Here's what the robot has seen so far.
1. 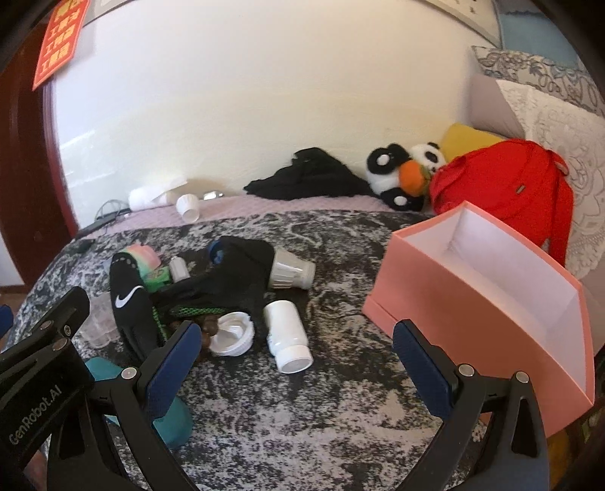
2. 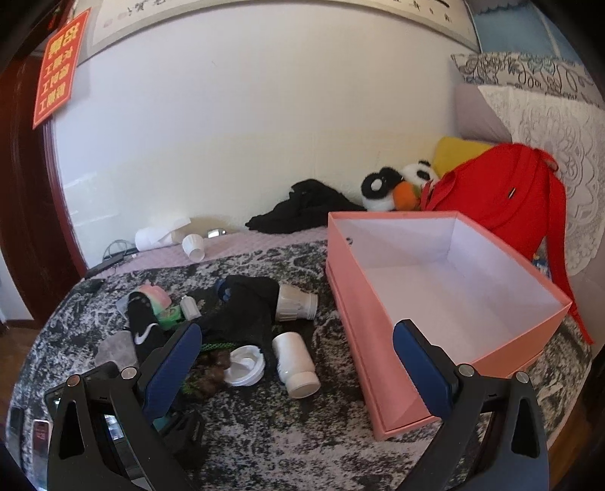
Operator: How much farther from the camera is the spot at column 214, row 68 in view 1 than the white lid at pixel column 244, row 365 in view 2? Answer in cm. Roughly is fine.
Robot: 22 cm
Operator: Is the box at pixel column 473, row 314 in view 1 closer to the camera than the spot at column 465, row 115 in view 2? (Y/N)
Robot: Y
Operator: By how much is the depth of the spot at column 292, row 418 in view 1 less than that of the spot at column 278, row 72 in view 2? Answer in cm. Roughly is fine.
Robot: 35 cm
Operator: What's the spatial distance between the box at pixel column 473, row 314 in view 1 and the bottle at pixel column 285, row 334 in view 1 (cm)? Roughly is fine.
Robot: 19 cm
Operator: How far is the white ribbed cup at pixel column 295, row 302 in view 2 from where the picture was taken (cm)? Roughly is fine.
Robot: 34 cm
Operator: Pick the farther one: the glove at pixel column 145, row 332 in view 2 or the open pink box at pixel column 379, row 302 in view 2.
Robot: The glove
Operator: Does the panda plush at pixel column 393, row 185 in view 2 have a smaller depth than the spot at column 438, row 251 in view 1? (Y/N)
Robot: N
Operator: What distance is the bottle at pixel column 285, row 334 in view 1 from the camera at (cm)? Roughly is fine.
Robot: 24 cm
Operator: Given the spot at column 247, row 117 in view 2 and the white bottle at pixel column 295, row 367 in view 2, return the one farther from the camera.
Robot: The spot at column 247, row 117 in view 2
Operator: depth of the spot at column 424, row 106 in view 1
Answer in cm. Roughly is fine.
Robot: 60 cm
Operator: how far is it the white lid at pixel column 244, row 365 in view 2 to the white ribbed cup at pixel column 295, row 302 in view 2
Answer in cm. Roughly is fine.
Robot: 12 cm
